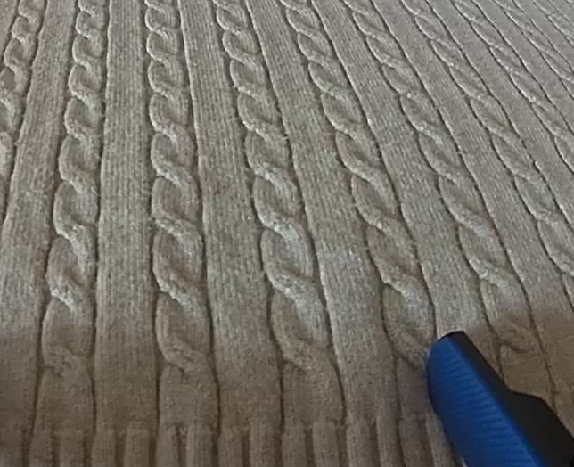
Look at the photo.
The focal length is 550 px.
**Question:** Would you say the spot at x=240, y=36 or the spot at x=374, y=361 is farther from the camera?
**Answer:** The spot at x=240, y=36

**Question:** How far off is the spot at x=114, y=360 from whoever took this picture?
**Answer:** 0.107 m

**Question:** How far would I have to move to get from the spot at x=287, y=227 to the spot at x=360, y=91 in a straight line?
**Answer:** 0.063 m

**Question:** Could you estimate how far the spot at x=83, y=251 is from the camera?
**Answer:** 0.121 m

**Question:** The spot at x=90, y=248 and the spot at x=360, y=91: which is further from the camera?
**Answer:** The spot at x=360, y=91

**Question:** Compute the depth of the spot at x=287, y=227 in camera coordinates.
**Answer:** 0.134 m

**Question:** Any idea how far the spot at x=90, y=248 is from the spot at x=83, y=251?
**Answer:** 0.002 m

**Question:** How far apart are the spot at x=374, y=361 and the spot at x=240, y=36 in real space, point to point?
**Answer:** 0.125 m

